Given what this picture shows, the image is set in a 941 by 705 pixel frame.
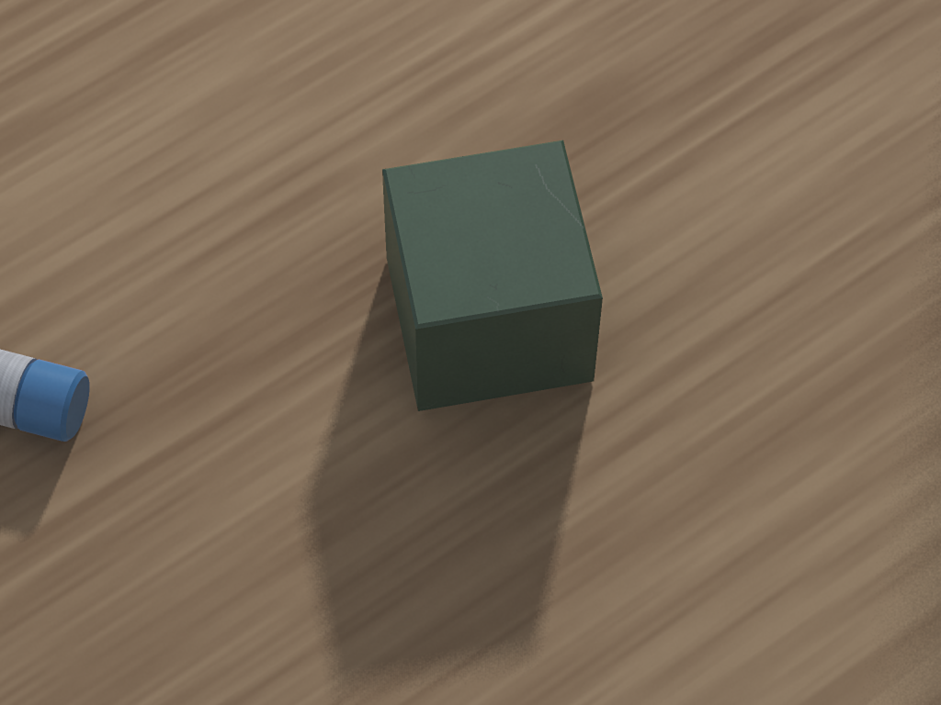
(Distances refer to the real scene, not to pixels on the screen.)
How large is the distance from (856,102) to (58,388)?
20.4cm

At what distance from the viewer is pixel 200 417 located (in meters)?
0.573

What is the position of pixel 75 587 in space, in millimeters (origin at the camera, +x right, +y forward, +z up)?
(-86, 553, -51)

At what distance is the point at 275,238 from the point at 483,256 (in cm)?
6.9

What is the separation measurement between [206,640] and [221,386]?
62mm

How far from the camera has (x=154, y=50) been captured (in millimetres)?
619

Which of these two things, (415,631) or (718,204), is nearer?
(415,631)

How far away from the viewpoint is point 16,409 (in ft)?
1.834

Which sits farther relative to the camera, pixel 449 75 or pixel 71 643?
pixel 449 75

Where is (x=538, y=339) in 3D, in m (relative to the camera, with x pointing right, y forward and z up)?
(0.015, 0.553, 0.003)

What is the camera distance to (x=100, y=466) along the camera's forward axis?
567mm

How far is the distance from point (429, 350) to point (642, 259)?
0.070 meters

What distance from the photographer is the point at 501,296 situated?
541mm

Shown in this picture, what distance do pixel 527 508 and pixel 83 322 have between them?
0.112 m

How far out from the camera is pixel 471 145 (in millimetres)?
607

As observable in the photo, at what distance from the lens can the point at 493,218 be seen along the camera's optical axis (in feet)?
1.805

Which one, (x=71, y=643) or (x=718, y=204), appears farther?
(x=718, y=204)

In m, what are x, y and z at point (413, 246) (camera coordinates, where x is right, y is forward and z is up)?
(-0.012, 0.547, 0.023)

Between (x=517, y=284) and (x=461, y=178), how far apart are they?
0.029 meters

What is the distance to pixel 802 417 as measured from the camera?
57.3 cm

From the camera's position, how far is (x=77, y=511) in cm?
56.2
